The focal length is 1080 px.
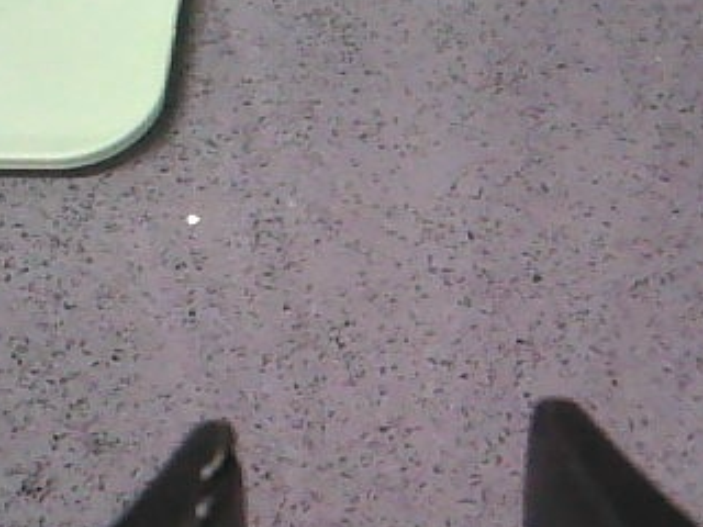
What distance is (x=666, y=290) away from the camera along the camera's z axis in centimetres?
35.1

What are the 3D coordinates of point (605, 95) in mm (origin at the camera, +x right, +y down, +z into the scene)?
(94, -62, 395)

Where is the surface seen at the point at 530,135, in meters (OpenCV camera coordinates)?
(0.065, -0.046, 0.386)

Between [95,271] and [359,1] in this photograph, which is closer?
[95,271]

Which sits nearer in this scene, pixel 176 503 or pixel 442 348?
pixel 176 503

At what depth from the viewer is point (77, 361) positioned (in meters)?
0.344

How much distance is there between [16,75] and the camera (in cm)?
40.4

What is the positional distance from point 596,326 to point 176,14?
0.195 metres

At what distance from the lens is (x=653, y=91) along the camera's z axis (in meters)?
0.395

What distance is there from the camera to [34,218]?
373mm

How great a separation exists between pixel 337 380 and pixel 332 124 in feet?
0.335

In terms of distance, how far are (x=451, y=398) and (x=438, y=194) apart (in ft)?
0.251

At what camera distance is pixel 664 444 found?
324 mm

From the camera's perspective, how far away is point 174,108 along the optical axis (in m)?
0.397

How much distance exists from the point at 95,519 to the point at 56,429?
0.105 ft

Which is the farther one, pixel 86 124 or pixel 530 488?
pixel 86 124

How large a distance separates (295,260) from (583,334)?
97mm

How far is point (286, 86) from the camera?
1.317ft

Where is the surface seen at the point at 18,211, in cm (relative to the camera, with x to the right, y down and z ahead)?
(-11.4, -1.8, 37.5)

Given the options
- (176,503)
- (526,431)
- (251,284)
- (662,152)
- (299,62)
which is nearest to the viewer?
(176,503)

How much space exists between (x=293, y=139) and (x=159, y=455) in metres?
0.124

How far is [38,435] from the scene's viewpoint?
33.1cm

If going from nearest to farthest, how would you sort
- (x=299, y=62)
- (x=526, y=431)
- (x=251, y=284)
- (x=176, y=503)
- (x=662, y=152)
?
(x=176, y=503) → (x=526, y=431) → (x=251, y=284) → (x=662, y=152) → (x=299, y=62)
